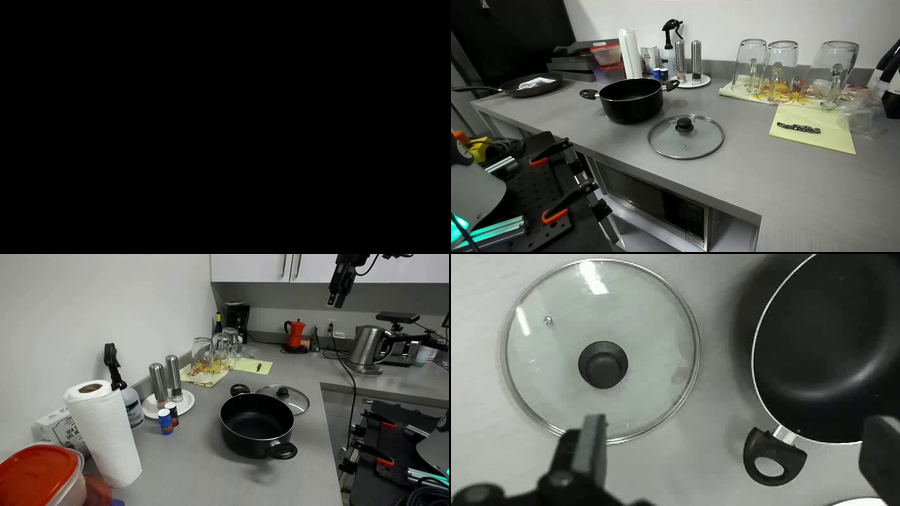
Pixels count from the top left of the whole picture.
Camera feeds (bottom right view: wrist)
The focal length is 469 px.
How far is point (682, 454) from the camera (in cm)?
67.1
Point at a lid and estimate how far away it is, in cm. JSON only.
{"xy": [653, 355], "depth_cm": 60.3}
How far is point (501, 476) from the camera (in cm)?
66.2
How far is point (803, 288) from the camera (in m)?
0.579
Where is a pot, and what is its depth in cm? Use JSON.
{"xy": [859, 331], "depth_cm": 60.7}
